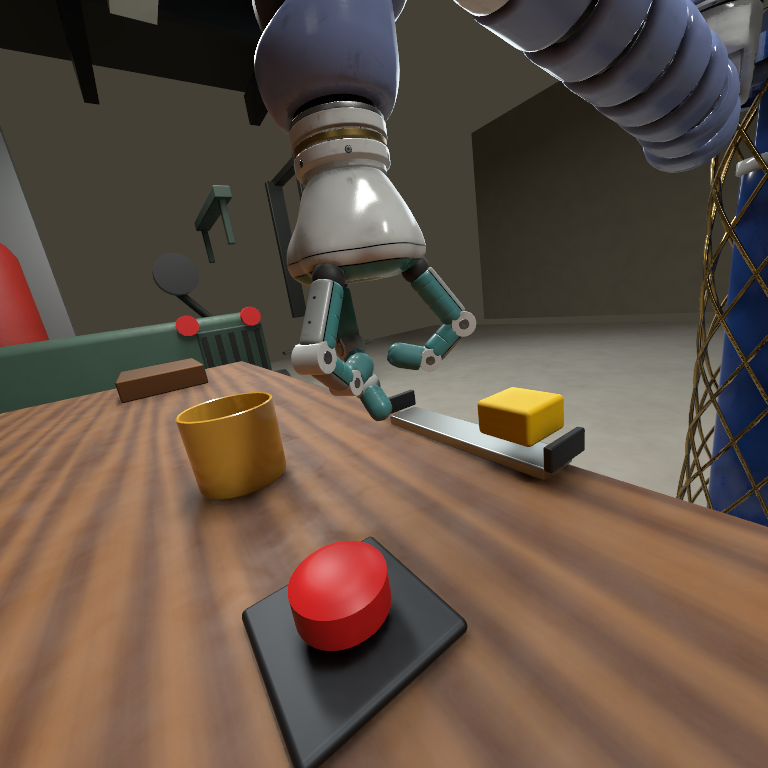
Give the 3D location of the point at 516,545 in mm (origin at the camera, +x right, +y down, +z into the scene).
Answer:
(94, 115, 246)

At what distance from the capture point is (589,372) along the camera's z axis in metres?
3.452

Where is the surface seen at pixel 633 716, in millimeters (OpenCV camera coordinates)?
(105, 140, 145)

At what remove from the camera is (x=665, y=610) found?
186 mm

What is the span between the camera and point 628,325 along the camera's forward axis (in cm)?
553.3

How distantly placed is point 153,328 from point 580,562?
11.524ft

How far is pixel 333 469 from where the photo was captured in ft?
1.304

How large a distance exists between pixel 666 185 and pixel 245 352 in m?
7.029

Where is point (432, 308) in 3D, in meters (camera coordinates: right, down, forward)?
(0.034, -0.052, 0.241)

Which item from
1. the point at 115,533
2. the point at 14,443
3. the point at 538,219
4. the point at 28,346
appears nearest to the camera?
the point at 115,533

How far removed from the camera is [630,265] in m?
6.345

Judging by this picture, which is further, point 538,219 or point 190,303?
point 538,219

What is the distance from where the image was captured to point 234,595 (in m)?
0.239

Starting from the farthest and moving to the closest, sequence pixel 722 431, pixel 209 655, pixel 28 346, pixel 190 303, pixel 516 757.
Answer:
1. pixel 190 303
2. pixel 28 346
3. pixel 722 431
4. pixel 209 655
5. pixel 516 757

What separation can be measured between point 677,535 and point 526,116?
9309 mm

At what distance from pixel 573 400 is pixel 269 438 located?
293.3cm

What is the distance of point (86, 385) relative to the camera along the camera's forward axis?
2.754 m

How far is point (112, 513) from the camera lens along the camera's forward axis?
0.373m

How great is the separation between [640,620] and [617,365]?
4057 millimetres

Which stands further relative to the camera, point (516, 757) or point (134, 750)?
point (134, 750)

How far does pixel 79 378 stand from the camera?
2724 mm

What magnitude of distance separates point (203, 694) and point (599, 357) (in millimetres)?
4561

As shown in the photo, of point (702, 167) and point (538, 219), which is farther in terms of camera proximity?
point (538, 219)
